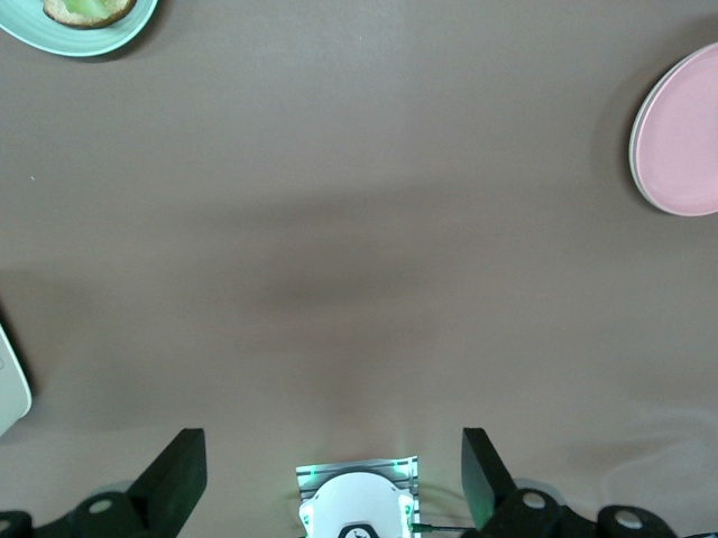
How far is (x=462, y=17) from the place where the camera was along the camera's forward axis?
0.466 metres

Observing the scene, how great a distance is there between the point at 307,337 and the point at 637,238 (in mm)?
465

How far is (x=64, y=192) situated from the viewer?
0.505m

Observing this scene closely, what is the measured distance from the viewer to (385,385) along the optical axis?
0.638 m

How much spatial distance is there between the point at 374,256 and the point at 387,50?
238 mm

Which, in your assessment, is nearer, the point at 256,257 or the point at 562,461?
the point at 256,257

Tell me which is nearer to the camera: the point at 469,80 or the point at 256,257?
the point at 469,80

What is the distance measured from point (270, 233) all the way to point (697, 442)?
77.5 cm

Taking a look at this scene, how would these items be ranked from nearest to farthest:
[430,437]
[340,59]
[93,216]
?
[340,59], [93,216], [430,437]

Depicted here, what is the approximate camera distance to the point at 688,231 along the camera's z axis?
1.901 feet

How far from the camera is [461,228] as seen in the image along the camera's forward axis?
0.555 metres

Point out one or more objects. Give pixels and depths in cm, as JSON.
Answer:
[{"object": "pink plate", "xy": [683, 135], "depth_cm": 52.4}]

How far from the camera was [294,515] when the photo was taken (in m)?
0.726

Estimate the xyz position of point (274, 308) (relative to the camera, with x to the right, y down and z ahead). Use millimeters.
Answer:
(-117, 46, 579)

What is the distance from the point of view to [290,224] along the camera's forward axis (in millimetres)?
537

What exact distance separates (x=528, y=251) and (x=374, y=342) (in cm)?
24.2

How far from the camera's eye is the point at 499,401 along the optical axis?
66.4 cm

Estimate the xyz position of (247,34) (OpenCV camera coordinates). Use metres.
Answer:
(-0.123, -0.255, 0.459)
